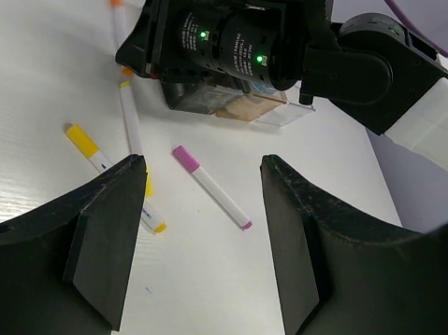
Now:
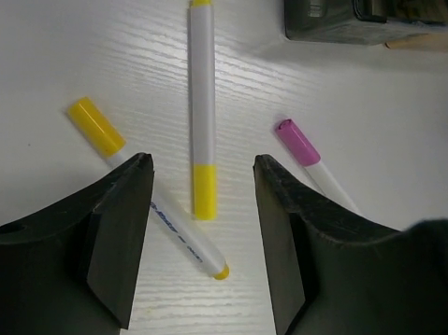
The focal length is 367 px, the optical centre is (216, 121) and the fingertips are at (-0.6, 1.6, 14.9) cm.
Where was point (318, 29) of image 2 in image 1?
[186, 96]
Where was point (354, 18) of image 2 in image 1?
[203, 84]
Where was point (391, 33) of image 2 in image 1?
[219, 99]
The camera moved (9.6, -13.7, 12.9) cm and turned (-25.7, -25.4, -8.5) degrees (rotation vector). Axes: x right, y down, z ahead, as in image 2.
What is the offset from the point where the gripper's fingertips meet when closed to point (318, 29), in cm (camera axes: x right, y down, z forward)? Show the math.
Match in image 1: (186, 96)
Lens distortion: small
With the camera's turn undone = (186, 96) rotated by (25.7, 25.4, 8.5) degrees = (386, -91)
Parallax in y = -91 − 29 = -120 px
Pixels from centre = -91 − 121 = -212 px
Depth = (focal length × move down − pixels from centre × move ahead) / parallax = (367 × (-13.7) − (-212) × 12.9) / (-120) = (-5027.9 − (-2734.8)) / (-120) = -2293.1 / (-120) = 19.1 cm
Right of the camera = (x − centre x) × depth / focal length = (318 − 216) × 19.1 / 367 = 5.3 cm
Down from the camera = (y − centre y) × depth / focal length = (29 − 121) × 19.1 / 367 = -4.8 cm
Offset = (right, down, depth) − fingertips = (5.3, -4.8, 19.1) − (-0.6, 1.6, 14.9) = (5.9, -6.4, 4.2) cm
If I closed now, would that point be between the fingertips? no
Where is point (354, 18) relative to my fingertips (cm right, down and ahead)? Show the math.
Match in image 1: (203, 84)
Lens distortion: small
With the camera's turn undone = (203, 84) rotated by (25.7, 25.4, 8.5) degrees = (413, -108)
Parallax in y = -108 − 18 = -126 px
Pixels from centre = -108 − 121 = -229 px
Depth = (focal length × move down − pixels from centre × move ahead) / parallax = (367 × (-13.7) − (-229) × 12.9) / (-126) = (-5027.9 − (-2954.1)) / (-126) = -2073.8 / (-126) = 16.5 cm
Right of the camera = (x − centre x) × depth / focal length = (354 − 216) × 16.5 / 367 = 6.2 cm
Down from the camera = (y − centre y) × depth / focal length = (18 − 121) × 16.5 / 367 = -4.6 cm
Offset = (right, down, depth) − fingertips = (6.2, -4.6, 16.5) − (-0.6, 1.6, 14.9) = (6.8, -6.2, 1.6) cm
If I closed now, would that point be between the fingertips? no
